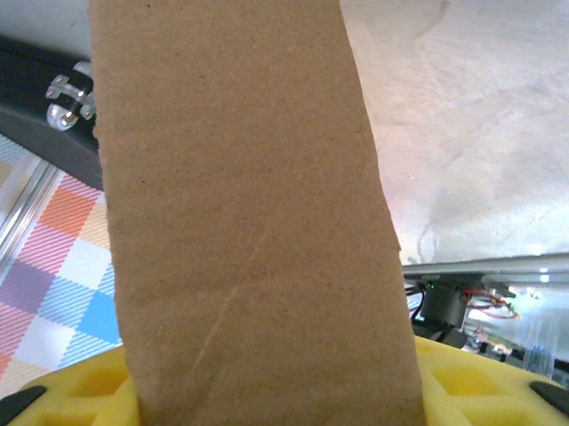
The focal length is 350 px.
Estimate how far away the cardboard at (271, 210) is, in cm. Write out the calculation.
Actual span ≈ 5.4 cm
Opposite edges: (109, 229), (383, 198)
Span in the image = sqrt((383 - 109)^2 + (229 - 198)^2) = 276 px
Depth = focal length * actual span / span in the image = 350 * 5.4 / 276 = 6.8 cm
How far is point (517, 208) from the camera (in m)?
0.268
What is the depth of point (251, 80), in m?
0.072
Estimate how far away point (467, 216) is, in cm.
31.5
